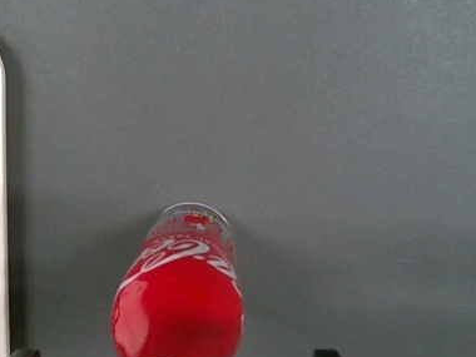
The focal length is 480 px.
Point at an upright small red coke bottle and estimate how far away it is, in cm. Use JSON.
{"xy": [174, 321], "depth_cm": 15.6}
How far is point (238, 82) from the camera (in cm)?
27.7
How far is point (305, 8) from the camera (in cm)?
27.1
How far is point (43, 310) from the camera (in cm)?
29.7
